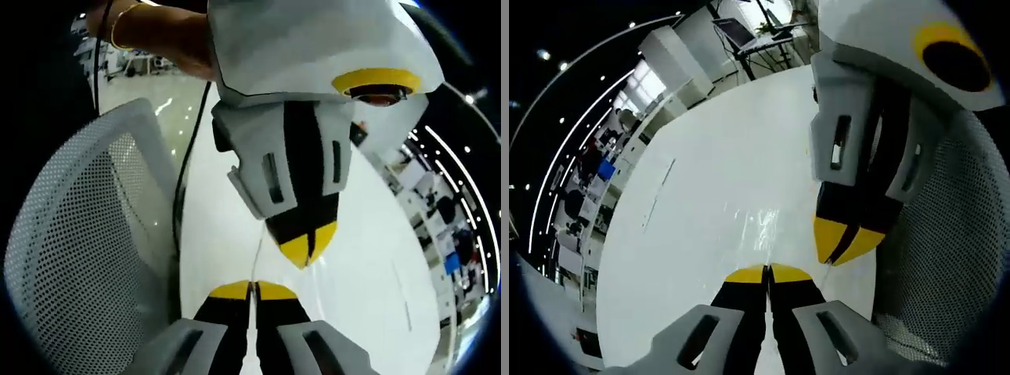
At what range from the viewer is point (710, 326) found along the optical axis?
0.156 ft

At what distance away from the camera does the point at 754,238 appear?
26.0cm

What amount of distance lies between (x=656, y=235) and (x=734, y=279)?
41.8 cm

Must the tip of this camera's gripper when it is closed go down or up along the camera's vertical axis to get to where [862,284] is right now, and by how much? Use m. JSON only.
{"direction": "down", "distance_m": 0.071}

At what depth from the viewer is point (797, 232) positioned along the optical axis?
0.236m

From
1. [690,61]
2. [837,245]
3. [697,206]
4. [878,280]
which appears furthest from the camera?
[690,61]

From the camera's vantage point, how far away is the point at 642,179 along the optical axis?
664 millimetres

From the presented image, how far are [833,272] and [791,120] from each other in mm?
337

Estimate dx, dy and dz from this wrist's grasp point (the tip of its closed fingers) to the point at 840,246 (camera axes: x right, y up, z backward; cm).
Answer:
(6.0, 0.7, 1.4)

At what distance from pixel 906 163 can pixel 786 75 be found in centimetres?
67.3

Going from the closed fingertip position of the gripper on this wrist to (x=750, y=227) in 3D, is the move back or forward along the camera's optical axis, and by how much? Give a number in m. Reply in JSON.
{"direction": "forward", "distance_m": 0.150}

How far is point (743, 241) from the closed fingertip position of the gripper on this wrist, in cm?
15.1

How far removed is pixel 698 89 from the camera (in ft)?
11.795

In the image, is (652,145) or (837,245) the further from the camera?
(652,145)

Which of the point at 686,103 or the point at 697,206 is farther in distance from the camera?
the point at 686,103

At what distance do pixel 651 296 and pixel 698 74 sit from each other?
496.7 cm

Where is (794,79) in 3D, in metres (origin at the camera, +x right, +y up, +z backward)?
(0.111, 0.403, -0.511)

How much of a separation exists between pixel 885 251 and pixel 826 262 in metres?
0.125

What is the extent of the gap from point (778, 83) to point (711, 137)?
12.62 inches

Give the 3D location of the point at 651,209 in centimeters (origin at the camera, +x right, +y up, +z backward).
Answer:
(-38.1, -7.2, -46.3)

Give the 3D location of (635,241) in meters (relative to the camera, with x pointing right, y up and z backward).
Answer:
(-0.440, -0.181, -0.424)

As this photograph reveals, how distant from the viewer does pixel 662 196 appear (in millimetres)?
464

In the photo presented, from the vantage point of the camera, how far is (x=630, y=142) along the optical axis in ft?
6.699

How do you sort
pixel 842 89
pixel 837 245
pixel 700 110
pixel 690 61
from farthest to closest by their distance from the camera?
pixel 690 61
pixel 700 110
pixel 837 245
pixel 842 89

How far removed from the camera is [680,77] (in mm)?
3301

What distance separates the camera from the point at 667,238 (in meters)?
0.354

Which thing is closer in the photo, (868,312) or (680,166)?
(868,312)
